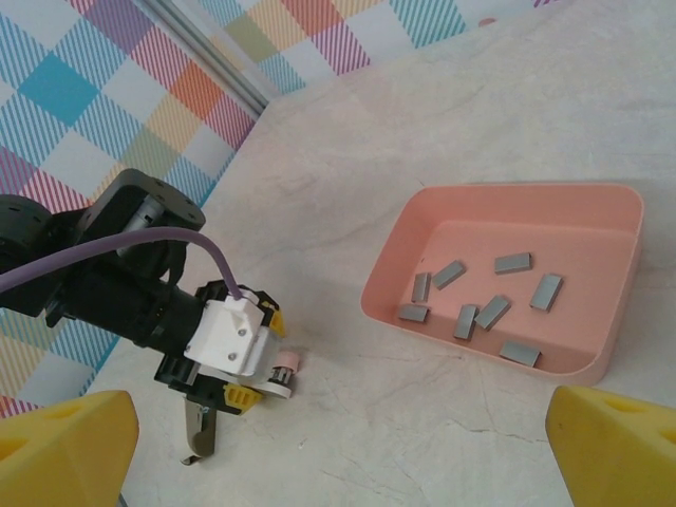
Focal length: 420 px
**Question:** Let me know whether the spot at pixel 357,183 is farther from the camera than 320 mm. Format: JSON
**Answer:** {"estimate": true}

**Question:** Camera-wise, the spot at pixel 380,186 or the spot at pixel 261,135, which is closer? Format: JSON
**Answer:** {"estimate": "spot at pixel 380,186"}

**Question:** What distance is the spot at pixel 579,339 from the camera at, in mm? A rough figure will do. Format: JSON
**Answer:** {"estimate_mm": 266}

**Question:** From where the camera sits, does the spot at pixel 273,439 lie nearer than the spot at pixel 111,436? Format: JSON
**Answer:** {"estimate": false}

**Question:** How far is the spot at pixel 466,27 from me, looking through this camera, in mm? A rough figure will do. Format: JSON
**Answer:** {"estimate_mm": 557}

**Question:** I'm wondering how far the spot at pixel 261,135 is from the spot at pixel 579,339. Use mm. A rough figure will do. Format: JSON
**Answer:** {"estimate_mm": 697}

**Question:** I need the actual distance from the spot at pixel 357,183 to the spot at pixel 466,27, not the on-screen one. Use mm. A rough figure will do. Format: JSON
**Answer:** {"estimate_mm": 265}

